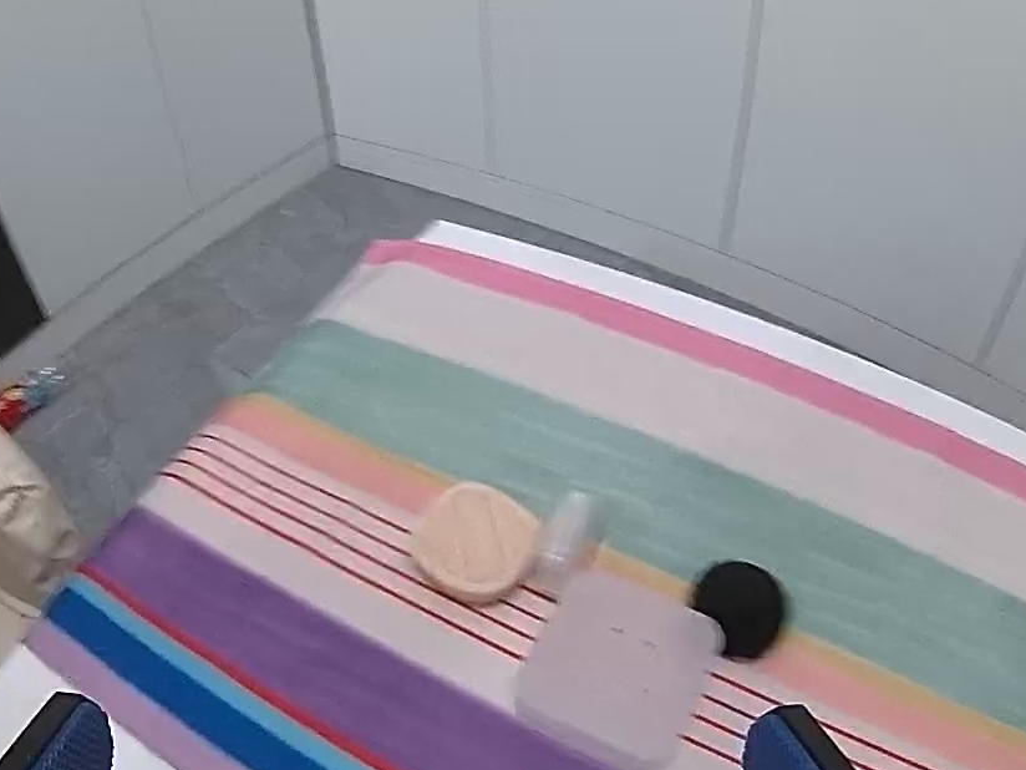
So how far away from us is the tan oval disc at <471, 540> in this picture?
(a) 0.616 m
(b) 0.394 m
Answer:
(b) 0.394 m
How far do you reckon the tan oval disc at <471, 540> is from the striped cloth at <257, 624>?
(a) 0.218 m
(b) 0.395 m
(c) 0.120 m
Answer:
(c) 0.120 m
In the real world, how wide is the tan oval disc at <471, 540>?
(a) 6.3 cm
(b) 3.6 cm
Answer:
(a) 6.3 cm
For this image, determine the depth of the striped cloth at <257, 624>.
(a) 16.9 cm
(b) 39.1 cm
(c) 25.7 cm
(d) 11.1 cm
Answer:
(b) 39.1 cm
